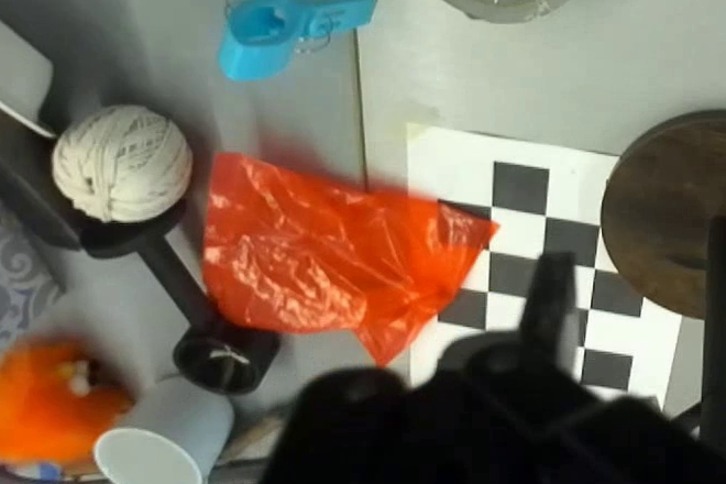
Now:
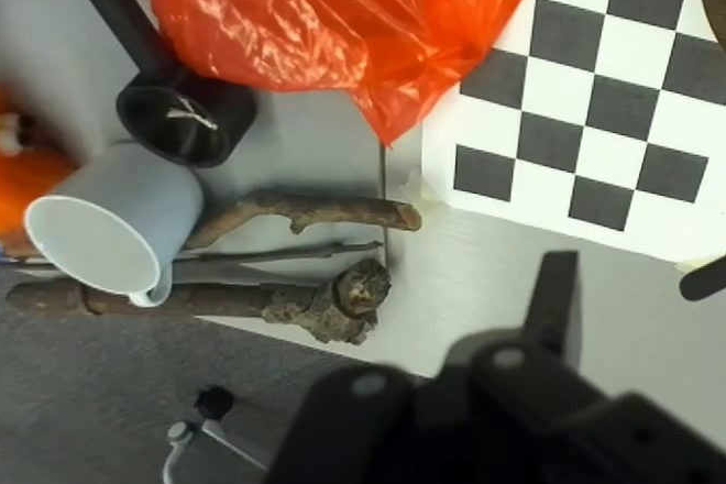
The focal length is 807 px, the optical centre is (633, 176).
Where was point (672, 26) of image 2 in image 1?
[591, 265]
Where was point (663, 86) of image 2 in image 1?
[591, 306]
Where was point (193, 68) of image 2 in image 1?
[231, 321]
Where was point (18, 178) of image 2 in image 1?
[86, 414]
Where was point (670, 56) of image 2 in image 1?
[593, 285]
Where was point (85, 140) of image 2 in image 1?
[139, 377]
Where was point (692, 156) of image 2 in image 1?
[620, 356]
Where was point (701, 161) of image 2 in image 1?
[627, 359]
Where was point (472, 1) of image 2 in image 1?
[443, 258]
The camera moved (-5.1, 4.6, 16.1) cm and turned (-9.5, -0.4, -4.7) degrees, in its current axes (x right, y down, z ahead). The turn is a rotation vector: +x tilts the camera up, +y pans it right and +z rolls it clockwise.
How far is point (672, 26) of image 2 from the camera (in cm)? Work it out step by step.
In image 1: (591, 265)
Lens distortion: small
Without the rotation = (591, 265) rotated by (9.5, 0.4, 4.7) degrees = (595, 127)
Parallax in y = 127 - 26 = 101 px
Pixels from centre = 127 - 176 = -49 px
Depth = (focal length · move down - pixels from centre · move ahead) / parallax = (807 · 4.6 - (-49) · 16.1) / 101 = (3712.2 - (-788.9)) / 101 = 4501.1 / 101 = 44.6 cm
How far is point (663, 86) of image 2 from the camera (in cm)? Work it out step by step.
In image 1: (591, 306)
Lens distortion: small
Without the rotation = (591, 306) rotated by (9.5, 0.4, 4.7) degrees = (592, 168)
Parallax in y = 168 - 86 = 82 px
Pixels from centre = 168 - 176 = -8 px
Depth = (focal length · move down - pixels from centre · move ahead) / parallax = (807 · 4.6 - (-8) · 16.1) / 82 = (3712.2 - (-128.8)) / 82 = 3841 / 82 = 46.8 cm
